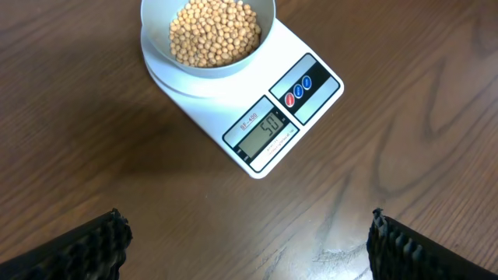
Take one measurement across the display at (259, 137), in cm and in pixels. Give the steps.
Actual span ≈ 5.1 cm
Edges: (245, 152), (278, 118)
Span in the image = √((278 - 245)² + (152 - 118)²) = 47 px
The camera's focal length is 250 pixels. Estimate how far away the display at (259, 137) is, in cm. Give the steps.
Depth = focal length · actual span / span in the image = 250 · 5.1 / 47 = 27.1 cm
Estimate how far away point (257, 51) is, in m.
0.215
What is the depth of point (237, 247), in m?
0.263
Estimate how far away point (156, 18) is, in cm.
23.4
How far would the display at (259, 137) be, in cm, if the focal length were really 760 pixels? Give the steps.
Depth = focal length · actual span / span in the image = 760 · 5.1 / 47 = 82.5 cm
